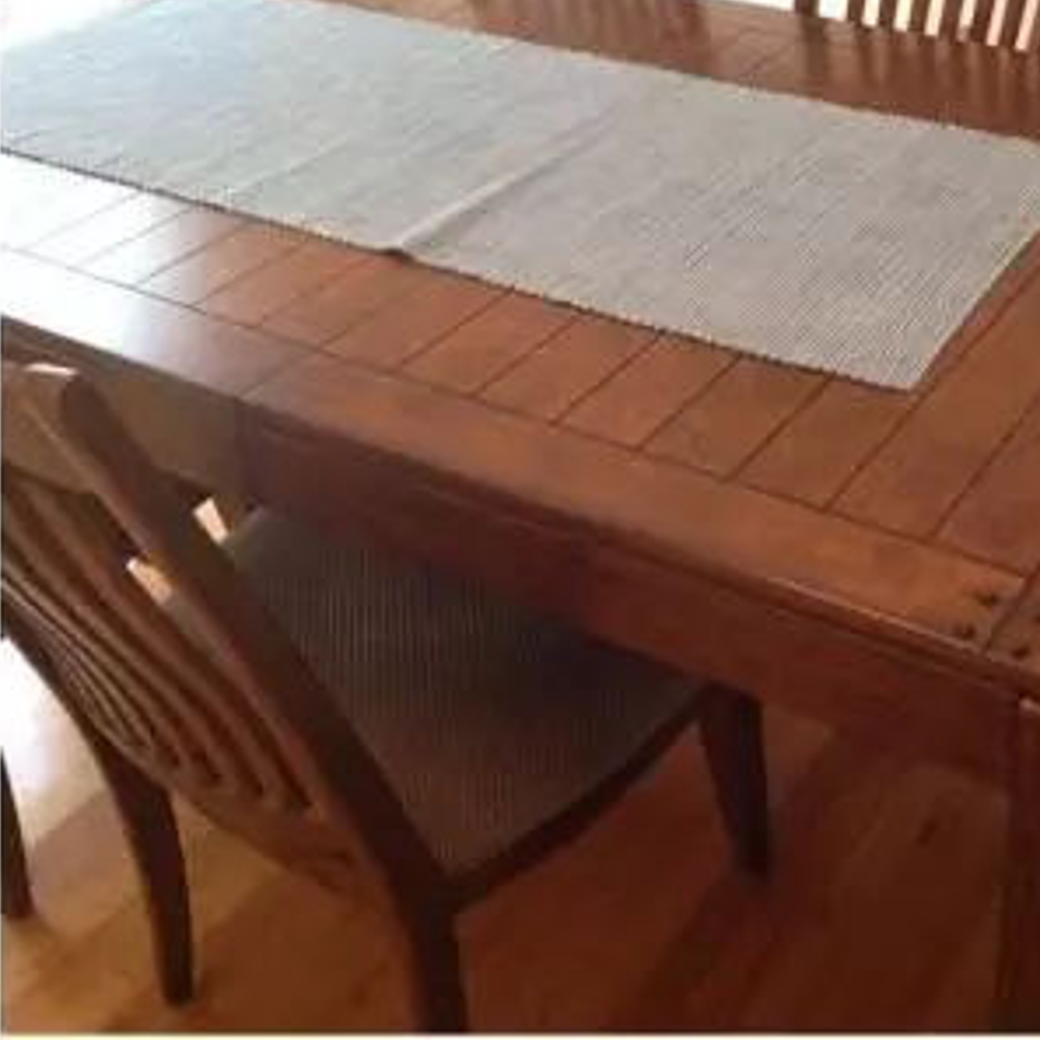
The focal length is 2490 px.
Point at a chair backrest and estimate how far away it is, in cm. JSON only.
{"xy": [183, 649], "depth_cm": 180.1}
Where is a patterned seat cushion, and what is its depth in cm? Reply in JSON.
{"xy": [456, 688], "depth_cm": 209.6}
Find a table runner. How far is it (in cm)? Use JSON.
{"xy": [548, 169], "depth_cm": 218.2}
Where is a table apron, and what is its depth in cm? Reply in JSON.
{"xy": [635, 600], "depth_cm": 178.0}
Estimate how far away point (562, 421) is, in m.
1.84
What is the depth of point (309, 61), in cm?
240.5
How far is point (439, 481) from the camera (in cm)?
181.4
